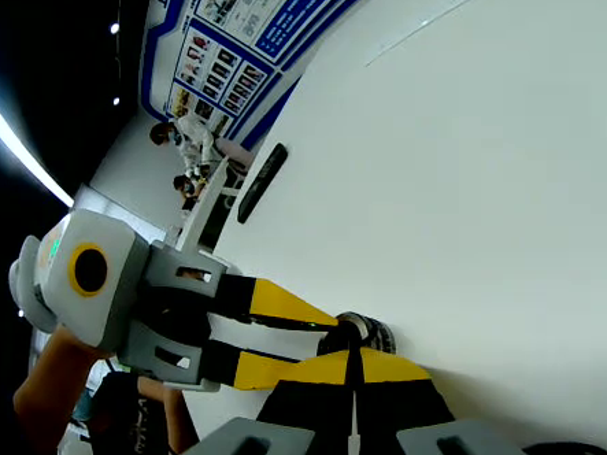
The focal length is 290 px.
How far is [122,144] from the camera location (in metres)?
3.716

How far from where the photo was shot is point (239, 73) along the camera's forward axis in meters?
2.615

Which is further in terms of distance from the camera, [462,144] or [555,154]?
[462,144]

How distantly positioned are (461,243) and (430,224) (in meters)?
0.026

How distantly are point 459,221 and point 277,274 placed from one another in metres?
0.196

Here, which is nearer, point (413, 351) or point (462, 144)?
point (413, 351)

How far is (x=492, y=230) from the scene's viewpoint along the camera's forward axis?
11.0 cm

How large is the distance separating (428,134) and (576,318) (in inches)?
6.12

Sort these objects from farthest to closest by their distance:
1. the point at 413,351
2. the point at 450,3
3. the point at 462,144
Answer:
the point at 450,3
the point at 462,144
the point at 413,351

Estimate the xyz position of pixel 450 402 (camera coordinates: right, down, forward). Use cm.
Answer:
(5.5, 7.2, 9.0)

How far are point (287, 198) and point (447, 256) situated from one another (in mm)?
268

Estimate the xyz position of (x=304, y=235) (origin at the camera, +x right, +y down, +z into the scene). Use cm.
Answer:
(0.1, 0.7, 27.6)

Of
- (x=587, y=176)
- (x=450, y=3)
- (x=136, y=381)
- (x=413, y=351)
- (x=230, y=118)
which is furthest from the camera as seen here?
(x=230, y=118)

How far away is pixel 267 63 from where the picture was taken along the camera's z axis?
2404 mm

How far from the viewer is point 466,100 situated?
160mm

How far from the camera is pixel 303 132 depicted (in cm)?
47.0

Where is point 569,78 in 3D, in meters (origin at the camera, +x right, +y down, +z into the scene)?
(0.138, -0.080, 0.090)

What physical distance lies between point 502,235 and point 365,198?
12.0 centimetres

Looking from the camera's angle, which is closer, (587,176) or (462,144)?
(587,176)

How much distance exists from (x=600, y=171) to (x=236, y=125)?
3.728 metres

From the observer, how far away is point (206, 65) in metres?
2.623

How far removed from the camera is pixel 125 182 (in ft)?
12.154

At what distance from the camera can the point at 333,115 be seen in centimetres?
38.0
